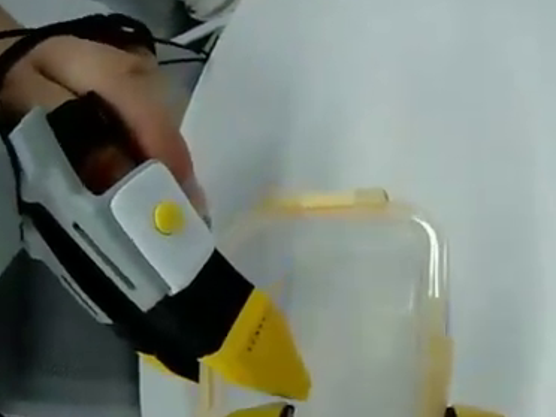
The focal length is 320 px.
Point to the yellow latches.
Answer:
(434, 369)

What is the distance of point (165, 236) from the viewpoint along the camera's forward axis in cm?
7.3

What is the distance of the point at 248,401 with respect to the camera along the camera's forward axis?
0.201m

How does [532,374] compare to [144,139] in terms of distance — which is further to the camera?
[532,374]

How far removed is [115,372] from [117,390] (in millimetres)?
19

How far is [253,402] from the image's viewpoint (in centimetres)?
19.9

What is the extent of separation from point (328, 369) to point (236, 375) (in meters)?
0.111

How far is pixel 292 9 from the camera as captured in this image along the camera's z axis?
0.345 m

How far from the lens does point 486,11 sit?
0.714 feet

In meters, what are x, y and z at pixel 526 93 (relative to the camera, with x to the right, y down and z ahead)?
(0.175, -0.099, 0.174)

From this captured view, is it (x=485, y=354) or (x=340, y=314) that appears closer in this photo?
(x=485, y=354)

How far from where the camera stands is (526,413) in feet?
0.359

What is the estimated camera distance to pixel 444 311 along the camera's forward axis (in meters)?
0.157

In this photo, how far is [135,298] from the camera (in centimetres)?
8.0

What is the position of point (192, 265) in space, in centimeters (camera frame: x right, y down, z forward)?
(-2.2, 1.3, 7.7)

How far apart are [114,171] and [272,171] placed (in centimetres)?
17.6

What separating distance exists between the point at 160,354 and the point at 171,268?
8.6cm
